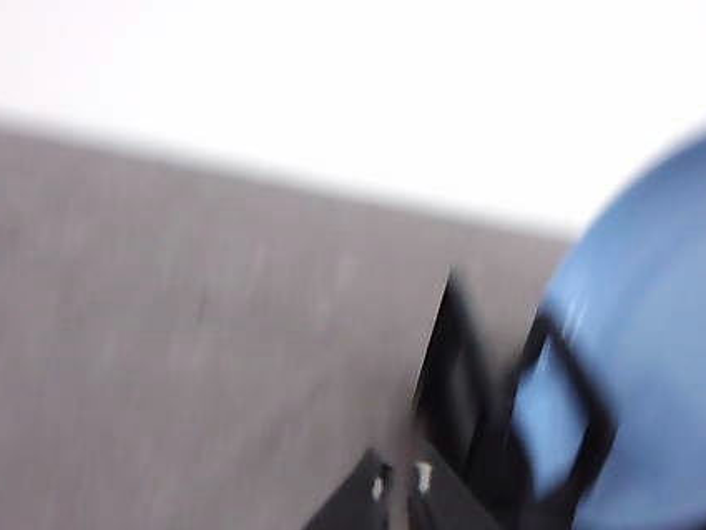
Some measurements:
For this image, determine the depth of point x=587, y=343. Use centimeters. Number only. 41.1
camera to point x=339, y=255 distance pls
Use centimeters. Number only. 54.7
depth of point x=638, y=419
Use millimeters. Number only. 347
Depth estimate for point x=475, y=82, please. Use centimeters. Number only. 70.9
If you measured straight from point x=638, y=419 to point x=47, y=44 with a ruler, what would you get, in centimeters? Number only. 59.3
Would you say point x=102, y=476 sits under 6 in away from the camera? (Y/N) N
